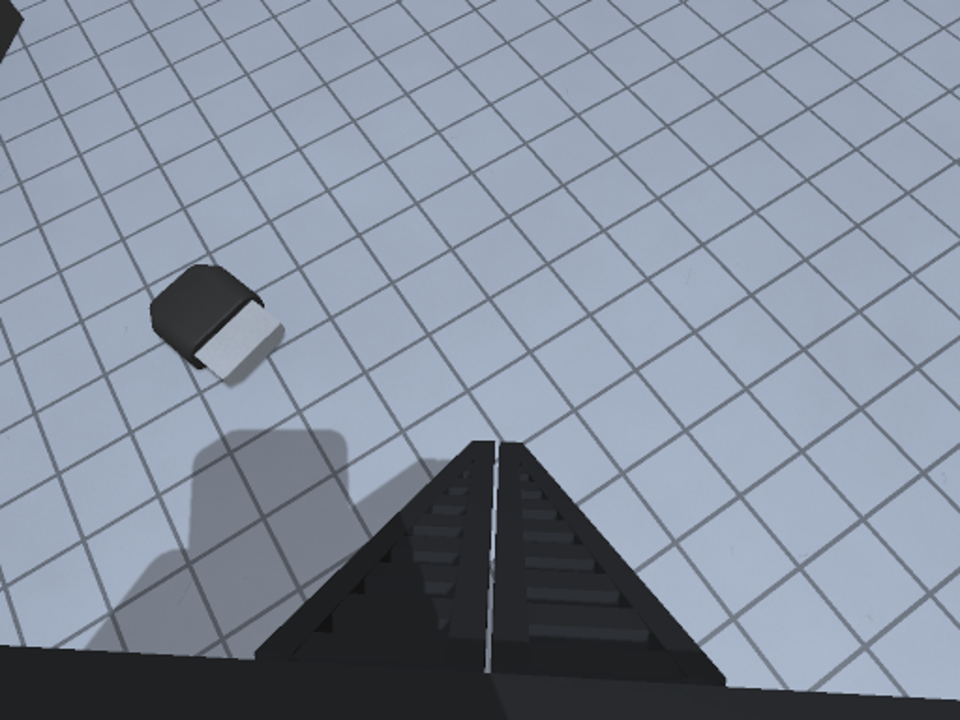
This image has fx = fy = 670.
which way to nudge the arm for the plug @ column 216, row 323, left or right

left

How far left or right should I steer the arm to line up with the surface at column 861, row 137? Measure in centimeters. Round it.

right by 12 centimeters

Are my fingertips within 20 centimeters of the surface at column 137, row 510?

yes

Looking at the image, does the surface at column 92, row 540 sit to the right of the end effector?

no

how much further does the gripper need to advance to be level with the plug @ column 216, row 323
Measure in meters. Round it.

0.06 meters

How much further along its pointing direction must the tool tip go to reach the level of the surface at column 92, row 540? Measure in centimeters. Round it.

4 centimeters

